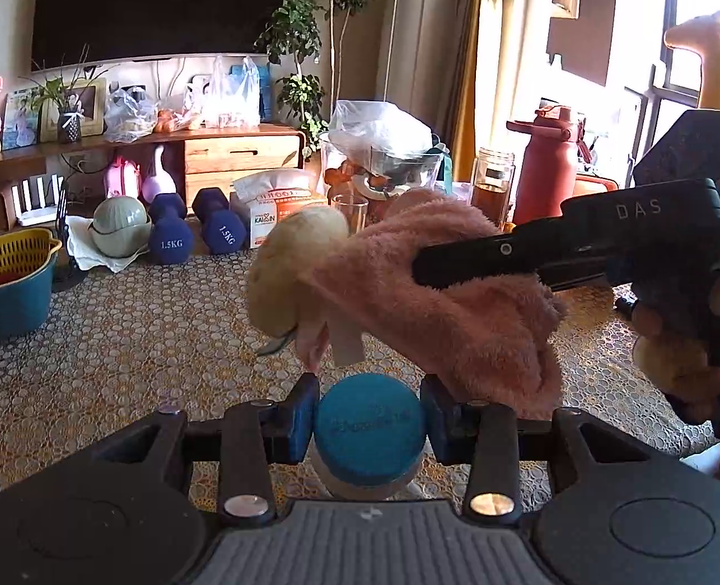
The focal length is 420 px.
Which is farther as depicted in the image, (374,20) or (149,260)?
(374,20)

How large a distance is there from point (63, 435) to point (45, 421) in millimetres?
26

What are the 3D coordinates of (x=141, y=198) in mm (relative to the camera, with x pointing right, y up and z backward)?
(-942, 398, -1597)

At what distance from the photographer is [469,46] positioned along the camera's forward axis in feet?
4.941

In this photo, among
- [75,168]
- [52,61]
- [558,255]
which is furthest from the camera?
[75,168]

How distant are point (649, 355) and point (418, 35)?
6.034ft

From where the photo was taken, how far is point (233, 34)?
1.570 m

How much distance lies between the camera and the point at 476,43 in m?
1.485

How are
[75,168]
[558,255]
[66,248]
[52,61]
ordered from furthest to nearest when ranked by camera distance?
[75,168]
[52,61]
[66,248]
[558,255]

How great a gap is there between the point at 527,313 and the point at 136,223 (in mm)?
524

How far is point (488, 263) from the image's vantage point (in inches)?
6.98

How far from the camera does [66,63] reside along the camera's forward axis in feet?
4.262

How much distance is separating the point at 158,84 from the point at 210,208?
4.927 ft

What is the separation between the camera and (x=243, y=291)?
1.605ft

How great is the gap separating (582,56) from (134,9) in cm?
246.3

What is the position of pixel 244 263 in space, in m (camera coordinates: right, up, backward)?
(-0.157, 0.039, -0.554)

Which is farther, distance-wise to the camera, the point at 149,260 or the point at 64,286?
the point at 149,260

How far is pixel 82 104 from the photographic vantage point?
145.0cm

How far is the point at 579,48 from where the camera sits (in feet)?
6.551

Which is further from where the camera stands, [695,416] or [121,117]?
[121,117]

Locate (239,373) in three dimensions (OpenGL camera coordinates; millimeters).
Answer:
(-108, -73, -363)

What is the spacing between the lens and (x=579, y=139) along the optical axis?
62.2 cm

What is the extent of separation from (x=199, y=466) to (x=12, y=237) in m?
0.407
